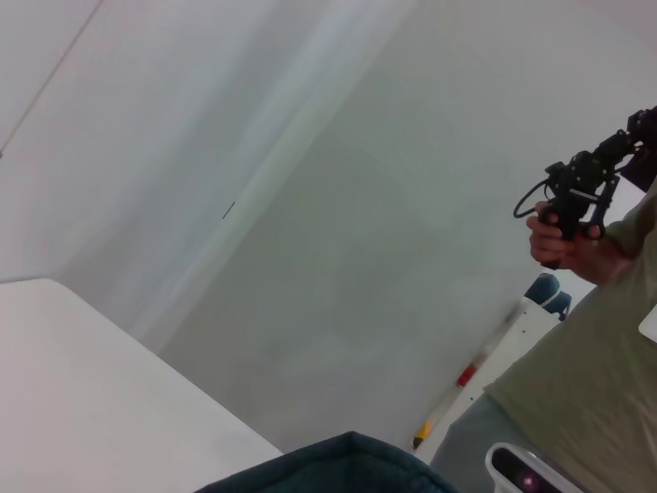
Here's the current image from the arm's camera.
<question>Estimate the distance that separates the black handheld controller @ 574,190 and the surface at 448,347.
a: 1.8 metres b: 0.9 metres</question>
<answer>b</answer>
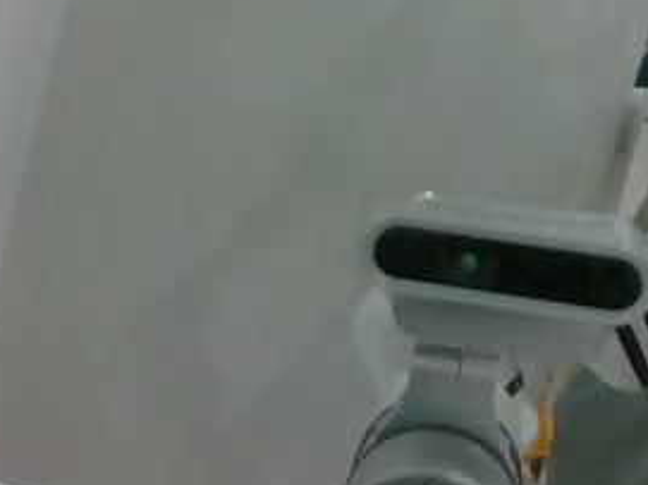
<question>Estimate the distance that separates the surface at 601,77 and the surface at 127,464.
a: 0.7 metres b: 1.2 metres</question>
<answer>a</answer>
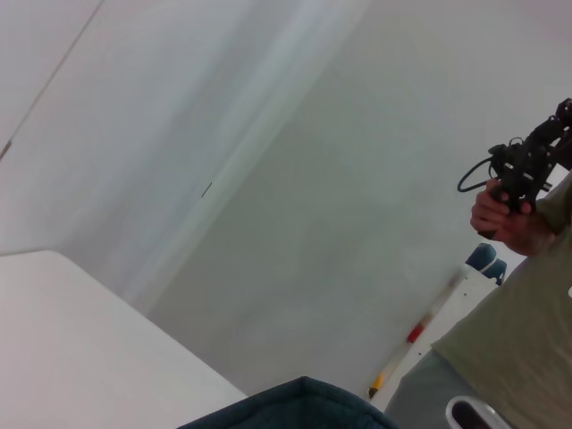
<question>Estimate the distance that separates the surface at 457,189 and the surface at 253,145.
a: 1.7 metres b: 2.9 metres c: 0.6 metres d: 1.0 metres</question>
<answer>c</answer>
